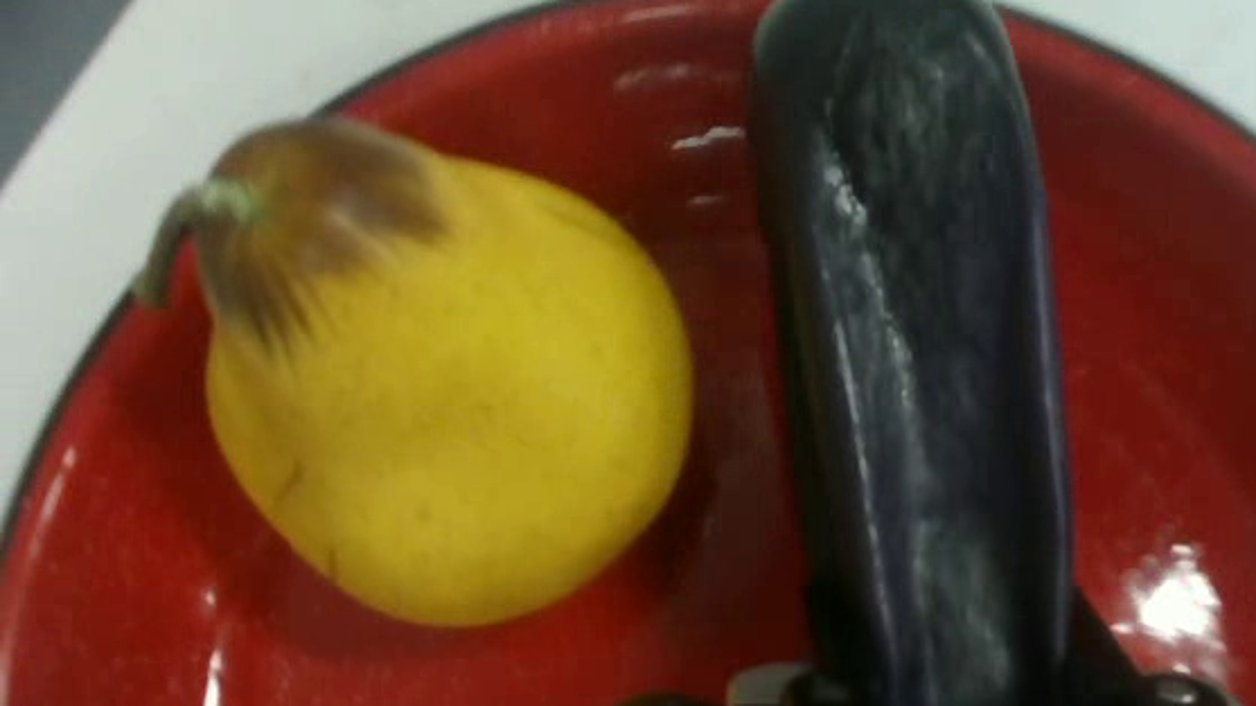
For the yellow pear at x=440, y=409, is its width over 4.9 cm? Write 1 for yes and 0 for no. 1
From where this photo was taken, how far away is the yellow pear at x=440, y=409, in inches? The yellow pear at x=440, y=409 sits about 7.6 in away.
